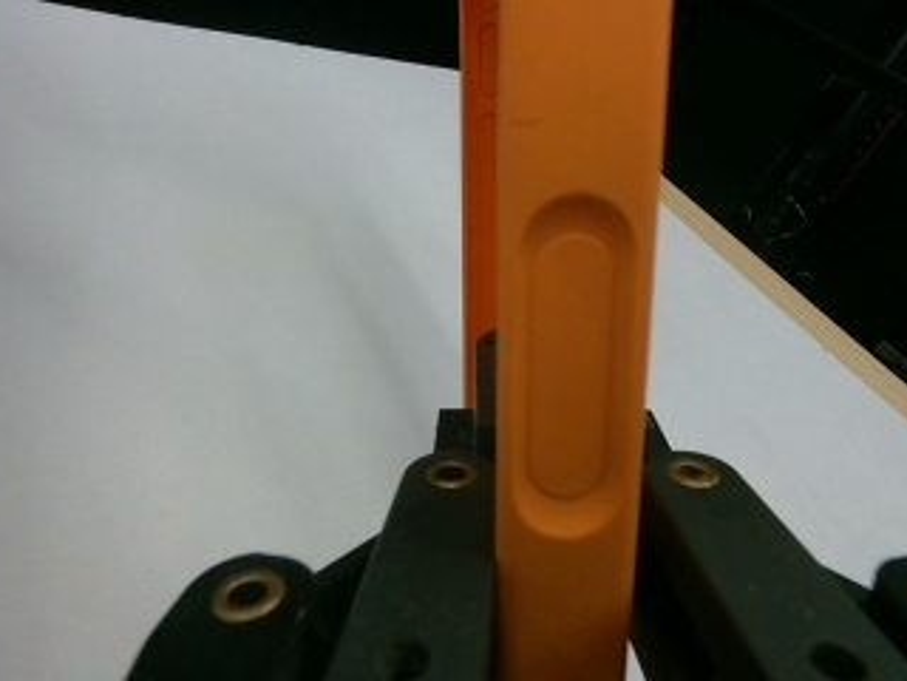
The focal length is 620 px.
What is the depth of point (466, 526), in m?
0.068
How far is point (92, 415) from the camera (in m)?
0.206
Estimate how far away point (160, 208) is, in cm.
29.6
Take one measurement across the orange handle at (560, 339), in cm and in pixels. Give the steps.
Physical span ≈ 1.3 cm
Endpoints: (500, 339), (648, 340)
Apparent span = sqrt((648 - 500)^2 + (340 - 339)^2) = 148 px
